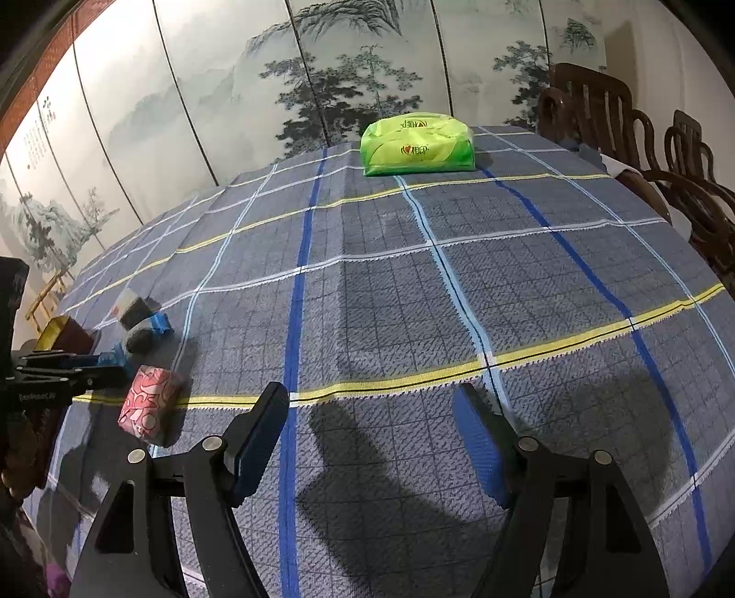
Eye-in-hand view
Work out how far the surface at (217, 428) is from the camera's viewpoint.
Its depth is about 13.5 cm.

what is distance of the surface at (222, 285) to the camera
The camera is 23.0 cm from the surface at (222, 285).

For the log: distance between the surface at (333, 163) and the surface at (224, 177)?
Roughly 83.0 cm in a straight line.

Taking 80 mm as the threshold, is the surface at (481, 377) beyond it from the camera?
Yep.

